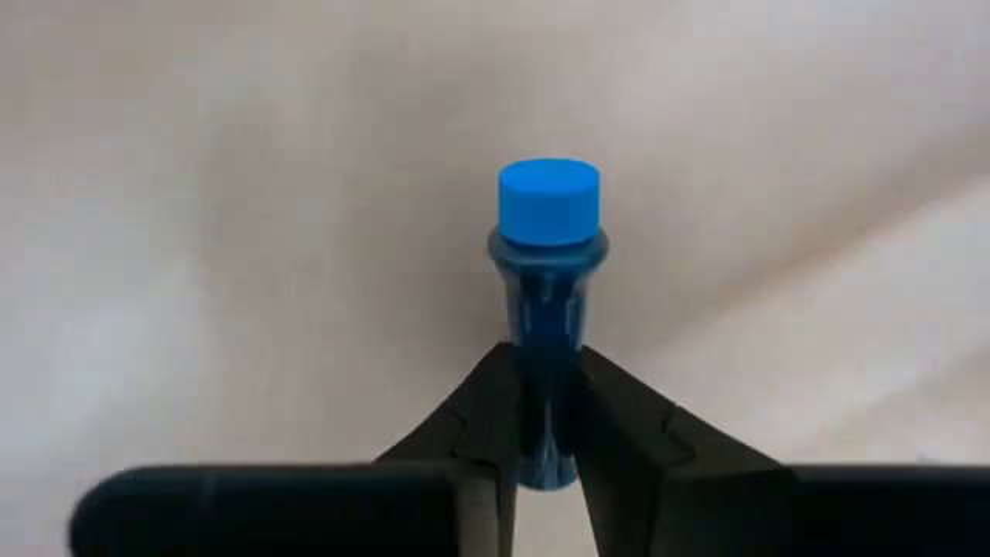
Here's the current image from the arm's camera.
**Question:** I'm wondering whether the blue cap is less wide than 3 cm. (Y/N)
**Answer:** Y

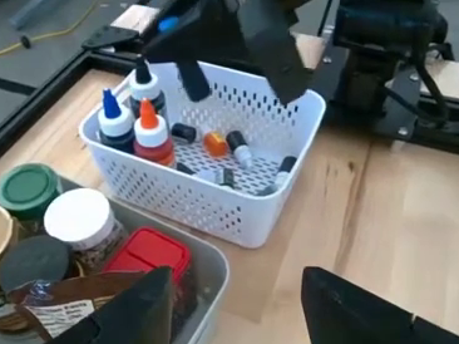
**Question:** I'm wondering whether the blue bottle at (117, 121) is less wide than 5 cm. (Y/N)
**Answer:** Y

